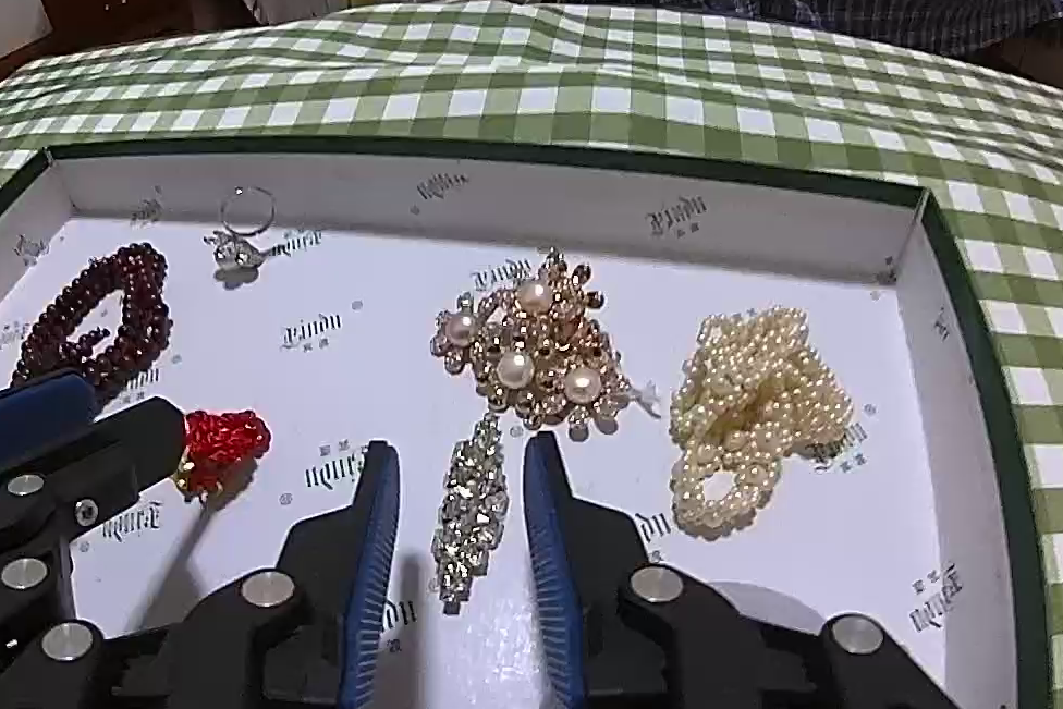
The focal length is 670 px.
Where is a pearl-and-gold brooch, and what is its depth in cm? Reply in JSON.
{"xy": [534, 346], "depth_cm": 16.6}
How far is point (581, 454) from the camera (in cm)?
15.4
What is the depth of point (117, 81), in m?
0.35
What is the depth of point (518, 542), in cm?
14.0
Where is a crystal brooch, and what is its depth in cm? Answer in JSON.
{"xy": [474, 510], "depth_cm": 14.6}
